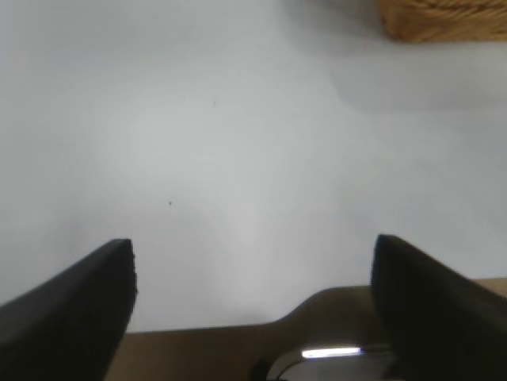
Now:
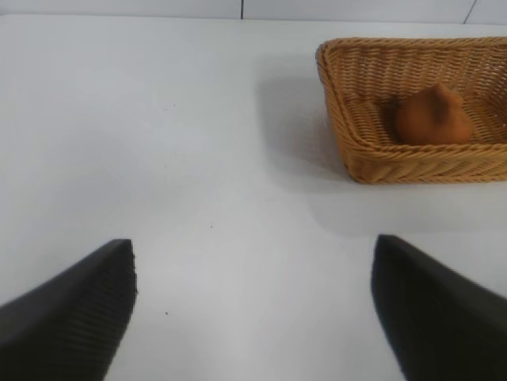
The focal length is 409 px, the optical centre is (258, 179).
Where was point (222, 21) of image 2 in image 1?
out of view
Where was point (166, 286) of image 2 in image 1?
[147, 228]
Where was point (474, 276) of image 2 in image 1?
[476, 216]
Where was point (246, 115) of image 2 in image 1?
[235, 23]
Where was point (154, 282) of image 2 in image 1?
[133, 223]
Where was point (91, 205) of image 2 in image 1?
[58, 134]
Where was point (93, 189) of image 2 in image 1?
[59, 114]
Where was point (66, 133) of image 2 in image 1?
[24, 44]
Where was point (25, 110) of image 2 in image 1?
out of view
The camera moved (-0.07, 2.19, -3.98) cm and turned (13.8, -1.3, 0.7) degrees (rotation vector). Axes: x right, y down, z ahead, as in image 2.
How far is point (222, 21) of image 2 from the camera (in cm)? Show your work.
Match in image 1: out of view, so can't triangulate
Estimated depth ≈ 61.1 cm
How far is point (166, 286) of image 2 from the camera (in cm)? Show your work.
Match in image 1: (147, 228)
Lens distortion: small
With the camera's turn undone = (147, 228) rotated by (-13.8, 1.3, -0.7) degrees = (152, 334)
Disparity in y = 334 − 286 = 48 px
Pixels from centre = 334 − 179 = 155 px
Depth = (focal length × move down − pixels from centre × move ahead) / disparity = (409 × 2.19 − 155 × (-3.98)) / 48 = (895.71 − (-616.9)) / 48 = 1512.61 / 48 = 31.5 cm
